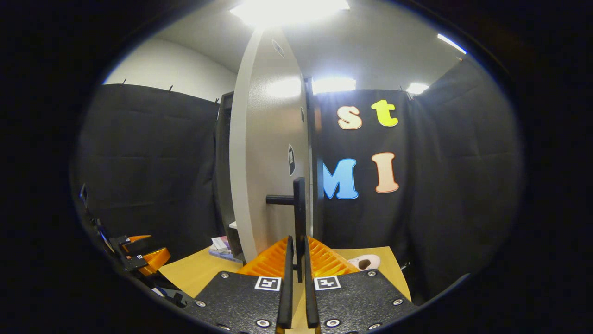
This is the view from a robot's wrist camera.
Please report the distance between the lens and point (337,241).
0.843m.
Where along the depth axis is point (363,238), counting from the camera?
0.789m.
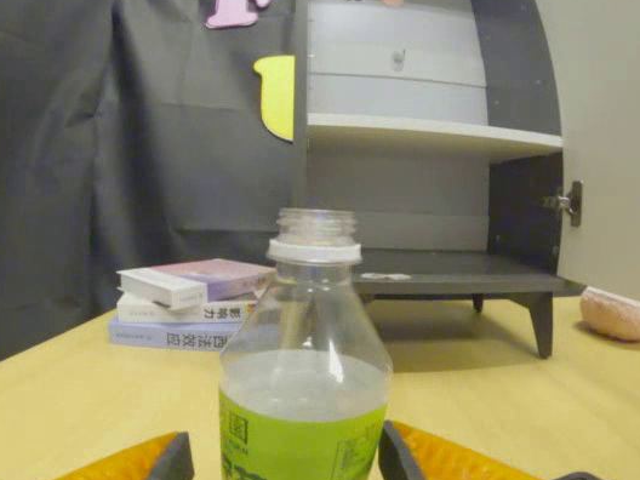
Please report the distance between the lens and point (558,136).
0.430m.
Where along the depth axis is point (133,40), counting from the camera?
0.981m.
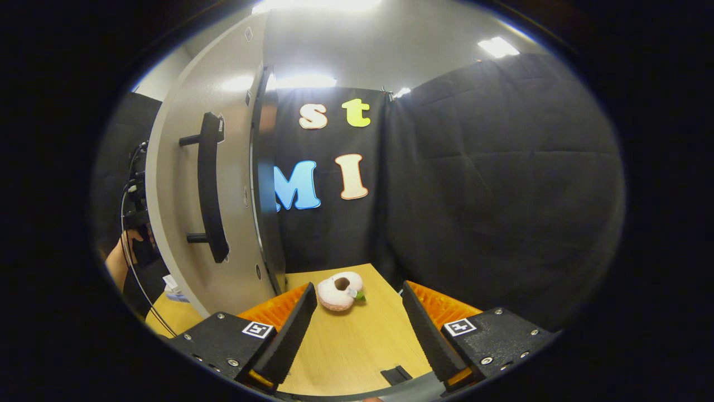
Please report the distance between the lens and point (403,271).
0.946m.
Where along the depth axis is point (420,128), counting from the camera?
0.784m.
